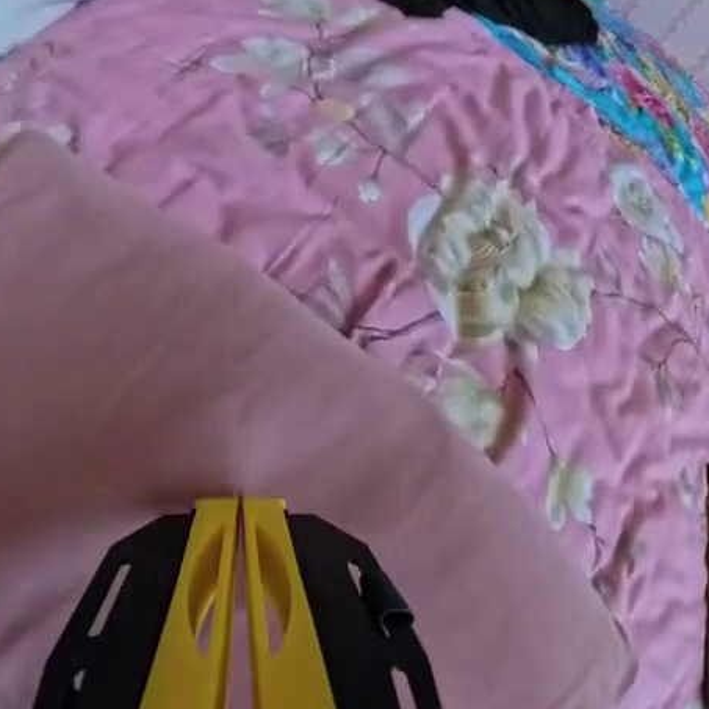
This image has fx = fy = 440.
true distance the surface at (x=28, y=216) to the surface at (x=592, y=545) = 42.7cm
depth reading for the surface at (x=592, y=545) = 26.7cm
measured depth of the surface at (x=553, y=327) = 32.9cm
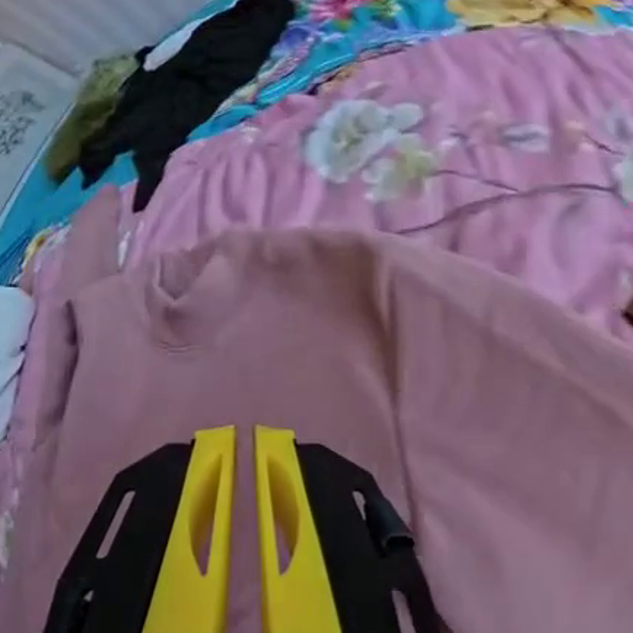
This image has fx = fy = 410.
true distance the surface at (x=244, y=92) to the surface at (x=13, y=524) = 72.1cm
depth reading for the surface at (x=13, y=524) = 37.9cm
measured depth of the surface at (x=70, y=95) = 147.8cm
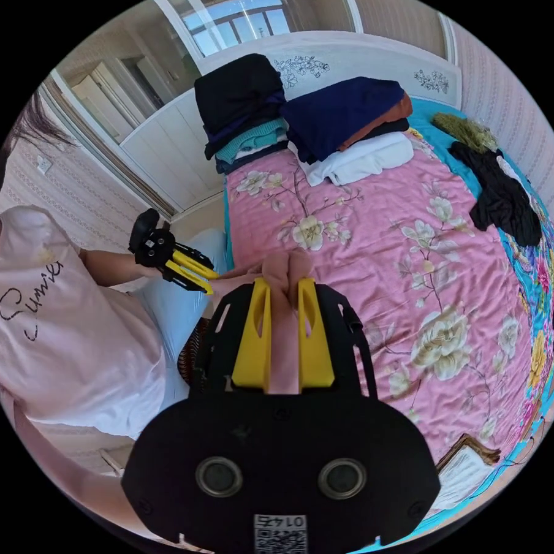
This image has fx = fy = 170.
true distance the surface at (x=419, y=352) to the surface at (x=333, y=147) = 51.4cm
depth reading for the surface at (x=410, y=374) = 24.7cm
measured depth of the surface at (x=210, y=239) = 52.6cm
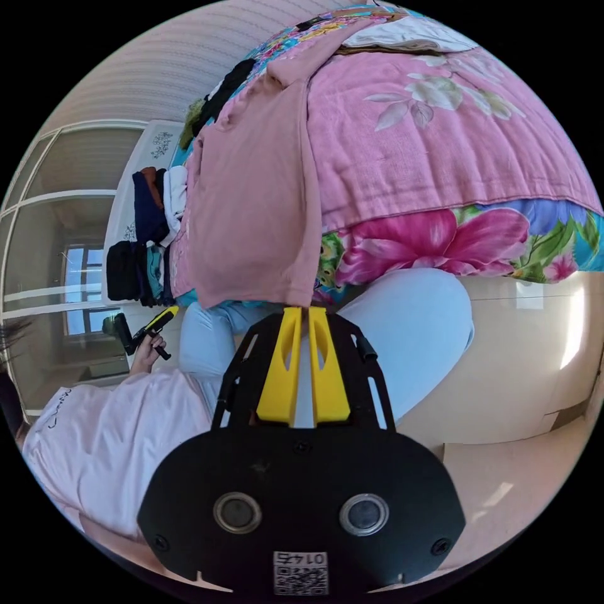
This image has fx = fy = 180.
true distance the surface at (x=419, y=239) to the surface at (x=277, y=210) = 18.9cm
depth reading for the surface at (x=277, y=210) = 22.8cm
measured depth of the surface at (x=409, y=243) = 16.6cm
